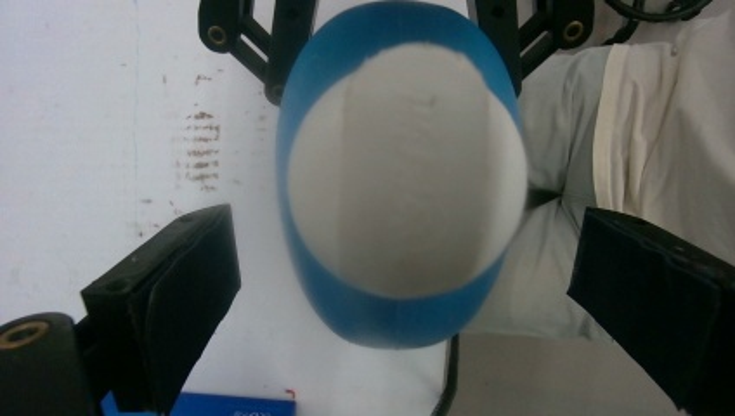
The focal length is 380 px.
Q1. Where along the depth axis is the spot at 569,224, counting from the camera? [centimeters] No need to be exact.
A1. 49

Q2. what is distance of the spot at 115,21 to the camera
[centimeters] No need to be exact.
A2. 34

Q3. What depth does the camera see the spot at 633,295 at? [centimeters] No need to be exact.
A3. 9

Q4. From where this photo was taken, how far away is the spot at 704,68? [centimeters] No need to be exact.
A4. 38

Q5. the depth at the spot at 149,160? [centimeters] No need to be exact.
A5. 34

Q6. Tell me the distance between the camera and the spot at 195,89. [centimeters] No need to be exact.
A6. 34

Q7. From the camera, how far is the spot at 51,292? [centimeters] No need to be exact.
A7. 35

